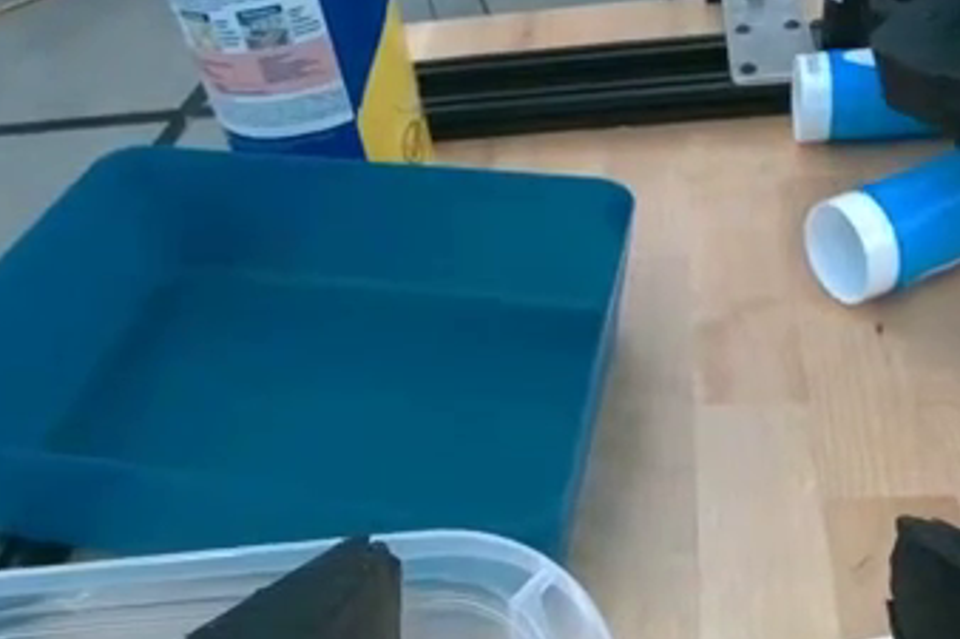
Pulling the blue bin at 271,353 to centre it in the picture: is the leading edge its left or right side? -> right
Suppose the picture is rotated 360 degrees. Which side of the gripper would the blue-and-white tube at 839,103 then be on, right or left? -> right
If the wrist turned the camera away from the blue bin at 271,353, would it be turning left or right? -> right
